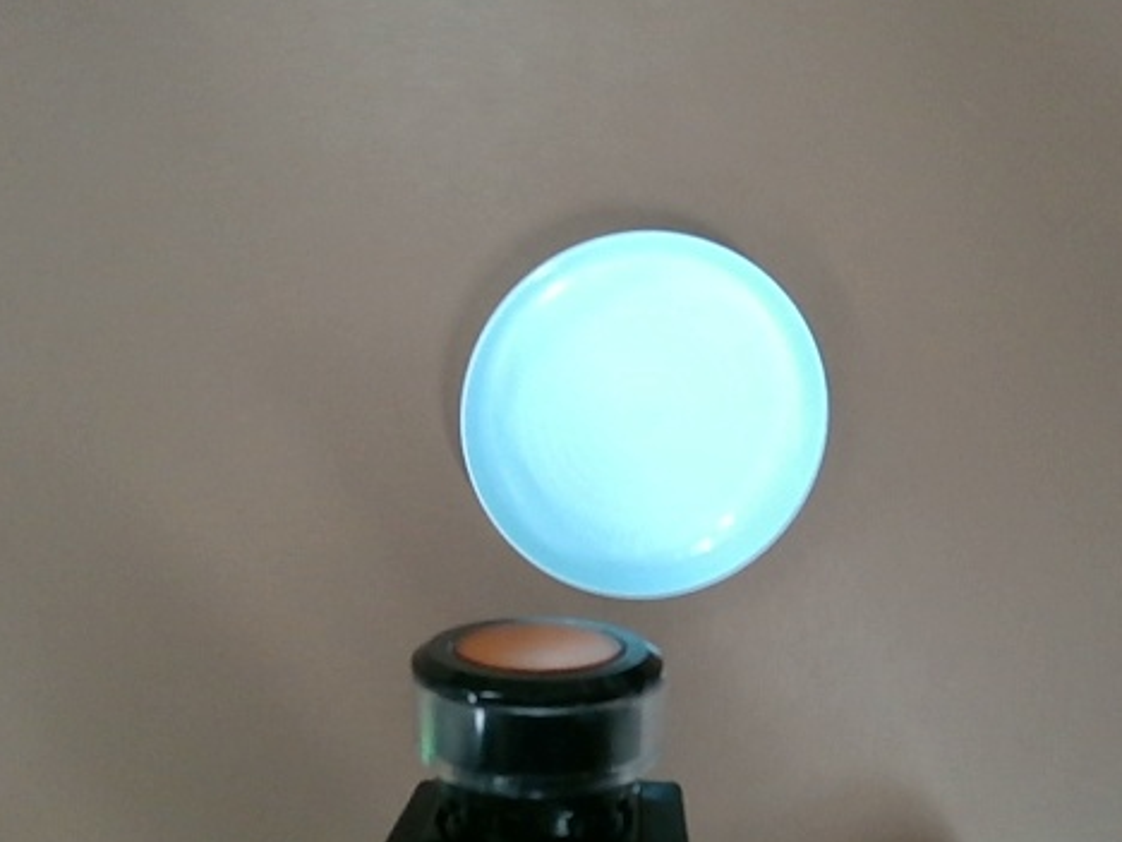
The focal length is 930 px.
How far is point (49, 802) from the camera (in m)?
0.506
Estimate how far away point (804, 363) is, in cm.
47.2
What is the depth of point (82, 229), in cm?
43.1
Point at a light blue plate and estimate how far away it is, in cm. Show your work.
Location: (646, 397)
Edges: (643, 231), (643, 596)
Apparent size = 596 − 231 = 365 px
Actual size ≈ 18.6 cm
Depth = focal length × actual size ÷ apparent size = 930 × 18.6 ÷ 365 = 47.4 cm
